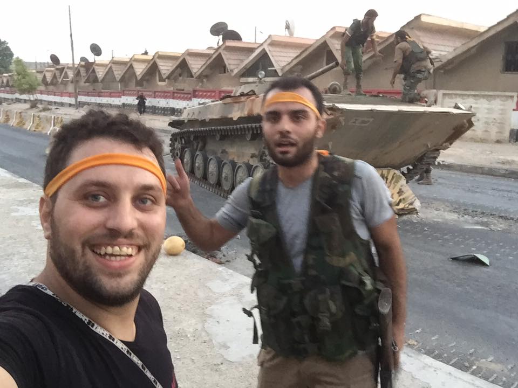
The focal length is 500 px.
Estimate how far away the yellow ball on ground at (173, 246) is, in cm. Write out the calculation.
Opposite edges: (162, 246), (185, 246)
Physical span ≈ 25.1 cm
Span in pixels = 185 − 162 = 23 px
Distance from the camera = focal length × physical span ÷ span in pixels = 500 × 25.1 ÷ 23 = 545.7 cm
